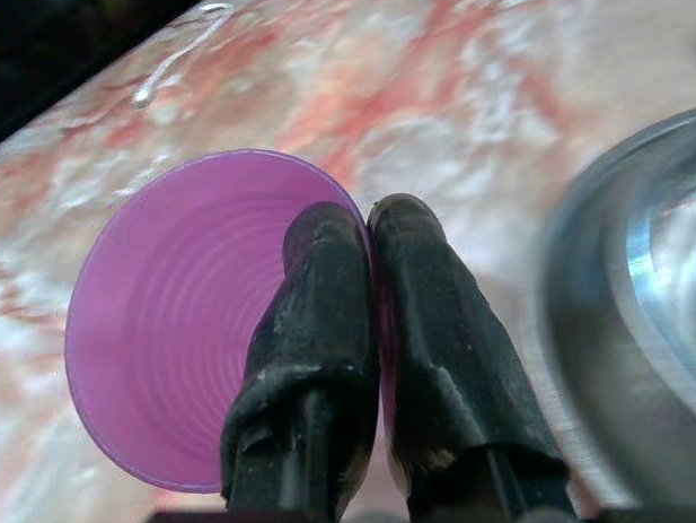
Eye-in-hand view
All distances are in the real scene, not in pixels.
As the crow flies, the spot at (662,15) to the spot at (511,88) is 97 mm.
The distance from the spot at (175,52) to the spot at (50,33) is 546 mm.
The estimated distance from the spot at (342,24) to the spot at (669,421) is 424 mm.
The depth of the spot at (50,33) is 900 mm.
The z-distance from the camera to the spot at (662,15) is 274 mm.
